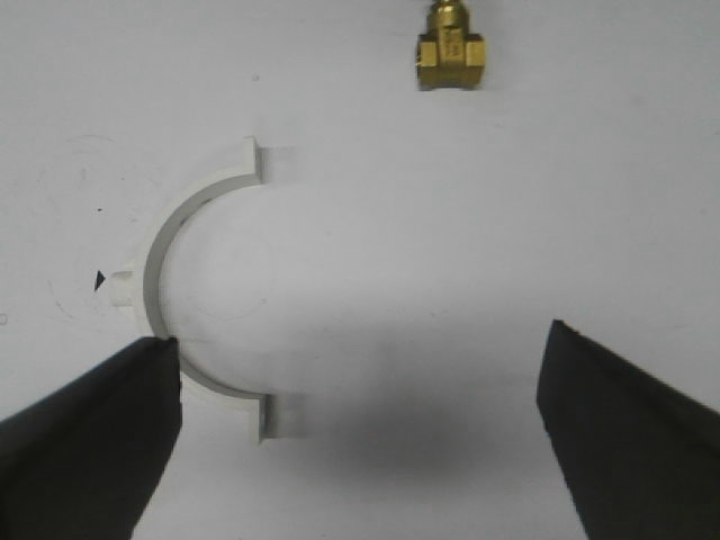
1. How far does the camera sit from the surface at (590, 518) in cm? Format: JSON
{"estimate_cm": 9}
2. How far from the camera would you say the surface at (138, 275) is in cm? Format: JSON
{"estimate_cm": 27}
3. Range to the surface at (558, 252) in cm? Format: JSON
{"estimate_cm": 29}
4. Can you tell how far the surface at (609, 467) is from the camera in cm? Format: JSON
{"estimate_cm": 9}
